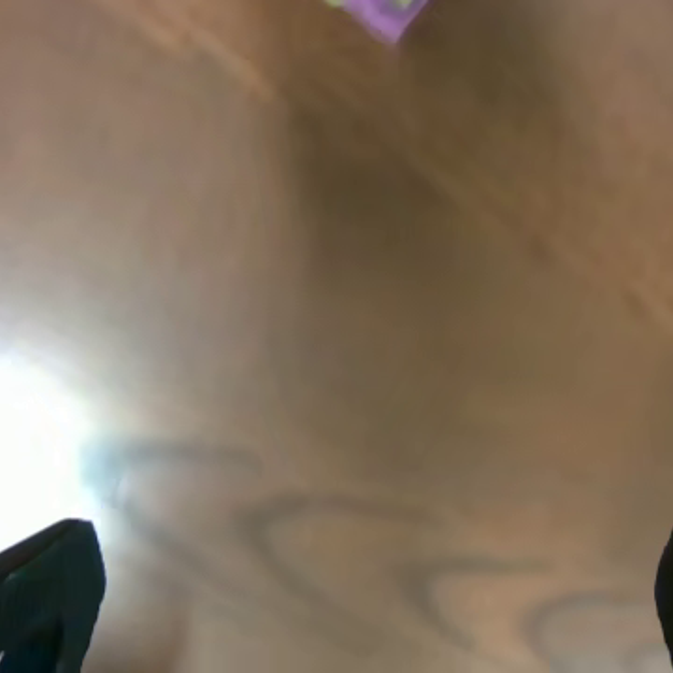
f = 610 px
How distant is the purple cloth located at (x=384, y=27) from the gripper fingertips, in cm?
31.8
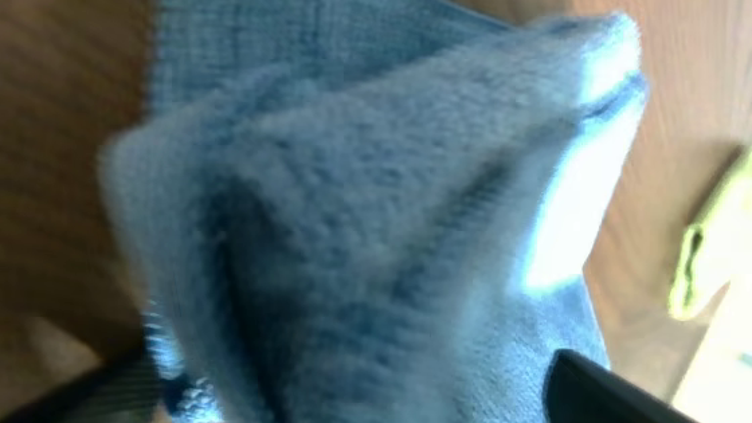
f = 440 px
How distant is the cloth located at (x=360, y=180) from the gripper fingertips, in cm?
4.1
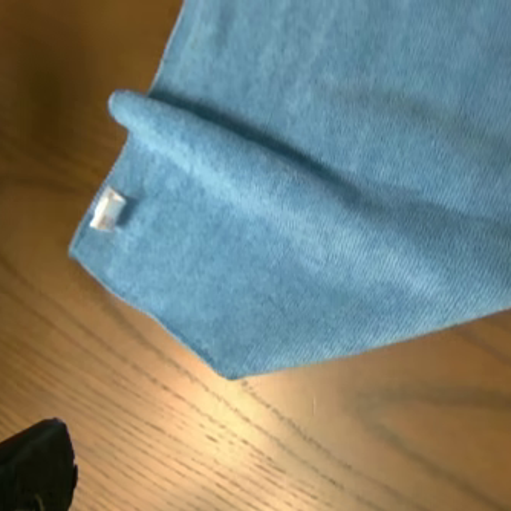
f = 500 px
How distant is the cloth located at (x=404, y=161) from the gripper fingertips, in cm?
18.5
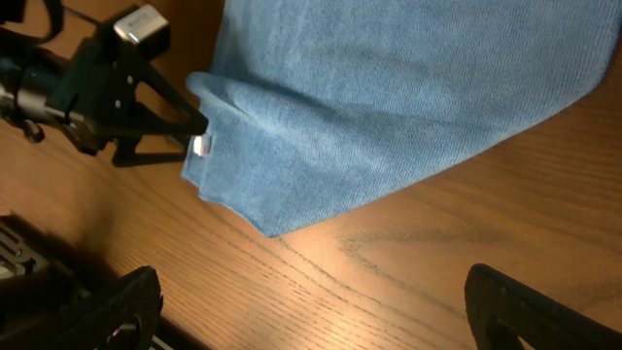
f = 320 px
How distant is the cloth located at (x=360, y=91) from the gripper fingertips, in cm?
18.7
